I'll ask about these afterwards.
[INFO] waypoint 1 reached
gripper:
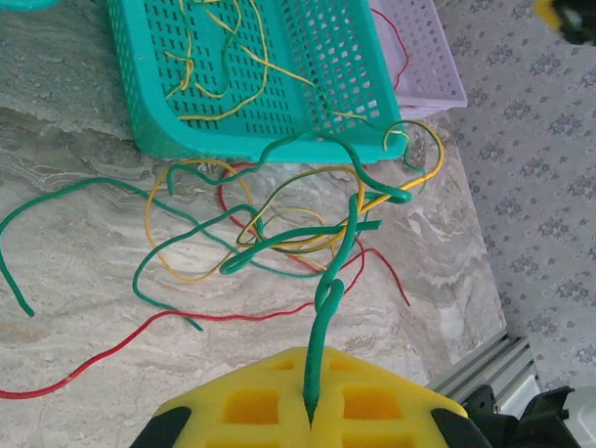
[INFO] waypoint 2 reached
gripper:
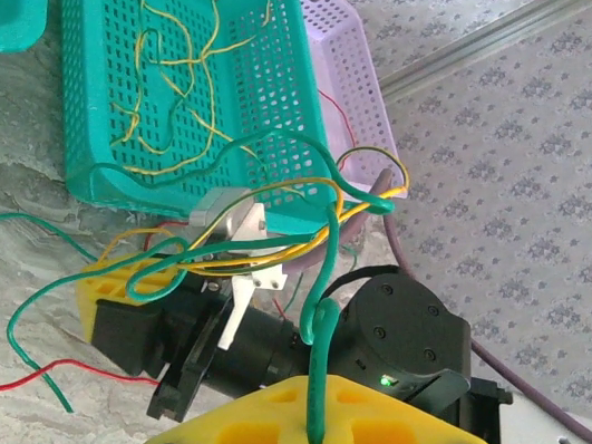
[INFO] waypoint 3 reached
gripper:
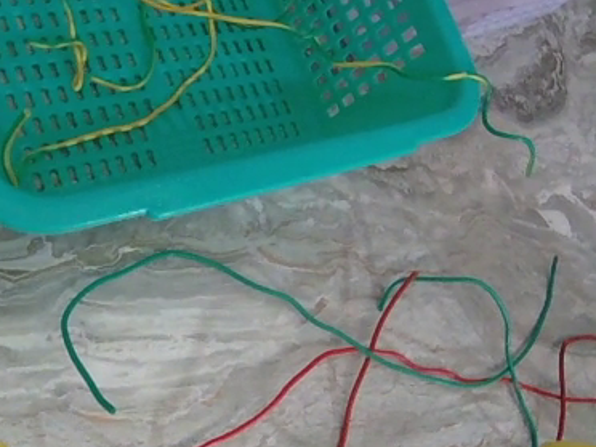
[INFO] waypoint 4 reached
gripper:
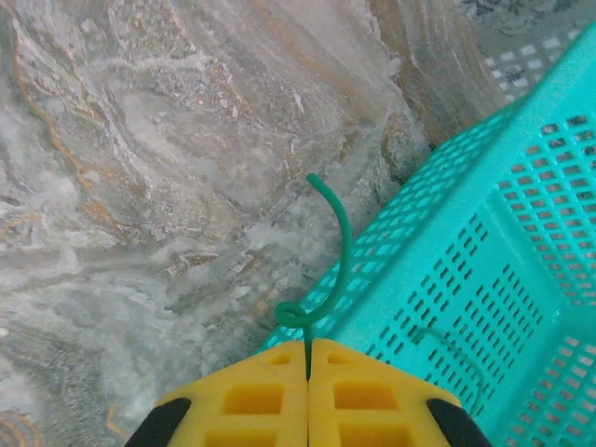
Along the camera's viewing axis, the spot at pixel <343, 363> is 0.08 meters out.
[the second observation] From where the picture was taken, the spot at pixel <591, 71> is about 0.74 meters away.
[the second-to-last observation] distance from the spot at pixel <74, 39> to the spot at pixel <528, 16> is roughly 0.38 meters
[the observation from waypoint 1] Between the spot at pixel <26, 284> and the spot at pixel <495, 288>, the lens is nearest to the spot at pixel <26, 284>.
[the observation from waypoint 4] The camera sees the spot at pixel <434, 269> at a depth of 0.25 meters.
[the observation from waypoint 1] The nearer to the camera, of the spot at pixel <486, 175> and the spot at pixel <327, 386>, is the spot at pixel <327, 386>.
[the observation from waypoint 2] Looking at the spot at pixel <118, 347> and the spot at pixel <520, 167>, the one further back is the spot at pixel <520, 167>.
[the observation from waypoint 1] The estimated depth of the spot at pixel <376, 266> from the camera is 0.47 meters.
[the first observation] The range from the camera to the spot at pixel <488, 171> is 0.76 meters.
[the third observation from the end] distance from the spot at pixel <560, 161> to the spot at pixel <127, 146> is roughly 0.70 meters
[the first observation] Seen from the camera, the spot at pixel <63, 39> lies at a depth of 0.29 meters.
